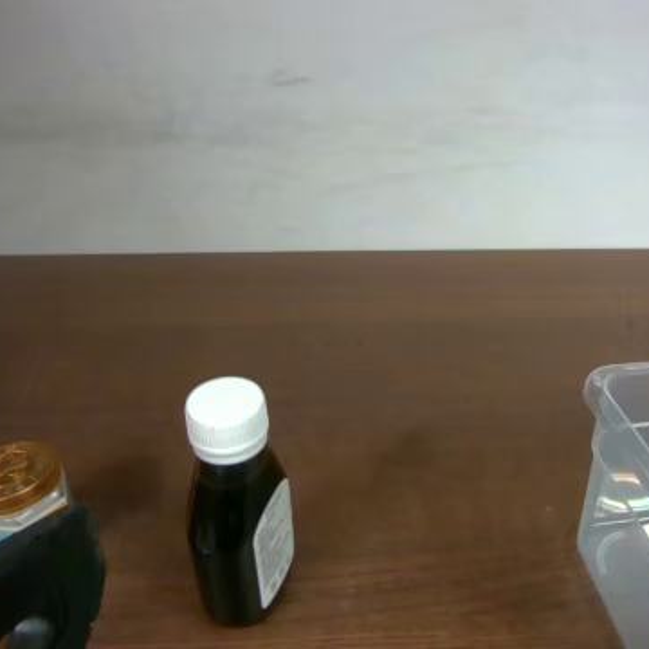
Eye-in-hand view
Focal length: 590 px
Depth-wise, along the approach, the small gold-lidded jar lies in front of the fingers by 12.4 centimetres.
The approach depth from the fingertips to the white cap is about 10.4 centimetres.
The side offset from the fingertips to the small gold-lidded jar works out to 16.4 centimetres left.
